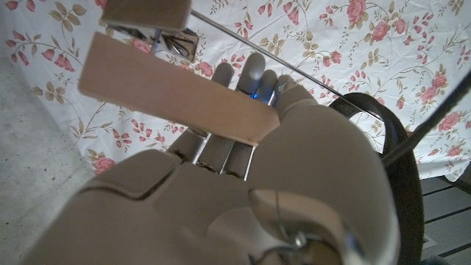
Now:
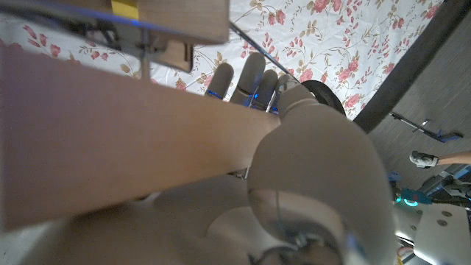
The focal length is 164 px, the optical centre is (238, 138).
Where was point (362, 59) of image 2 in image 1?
[451, 71]
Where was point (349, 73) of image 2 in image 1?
[436, 91]
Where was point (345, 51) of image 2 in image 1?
[424, 69]
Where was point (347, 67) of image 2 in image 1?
[431, 84]
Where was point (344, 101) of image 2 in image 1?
[436, 124]
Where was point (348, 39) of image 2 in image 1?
[424, 55]
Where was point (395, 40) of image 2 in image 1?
out of view
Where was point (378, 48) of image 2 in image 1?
[470, 54]
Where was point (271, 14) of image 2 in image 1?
[325, 57]
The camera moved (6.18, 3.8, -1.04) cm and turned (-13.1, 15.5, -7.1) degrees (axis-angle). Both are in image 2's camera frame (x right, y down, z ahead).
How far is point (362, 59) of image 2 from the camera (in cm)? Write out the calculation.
Match in image 1: (451, 71)
Lens distortion: small, but non-square pixels can throw off triangulation
Estimated depth ≈ 72.7 cm
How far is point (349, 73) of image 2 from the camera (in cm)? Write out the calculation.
Match in image 1: (436, 91)
Lens distortion: small, but non-square pixels can throw off triangulation
Estimated depth ≈ 75.0 cm
